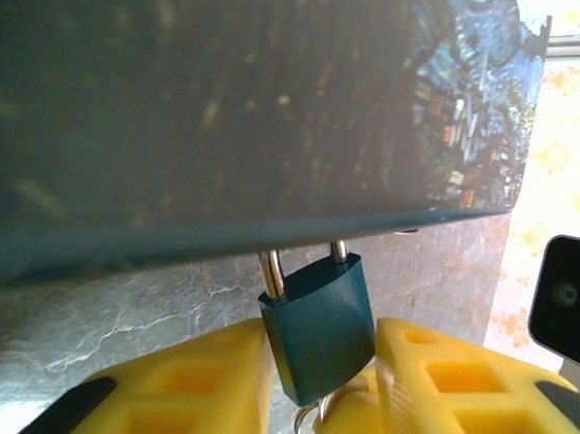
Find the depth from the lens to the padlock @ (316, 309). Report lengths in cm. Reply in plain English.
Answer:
In camera coordinates, the padlock @ (316, 309) has a depth of 8.2 centimeters.
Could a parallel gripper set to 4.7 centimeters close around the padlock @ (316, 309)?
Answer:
yes
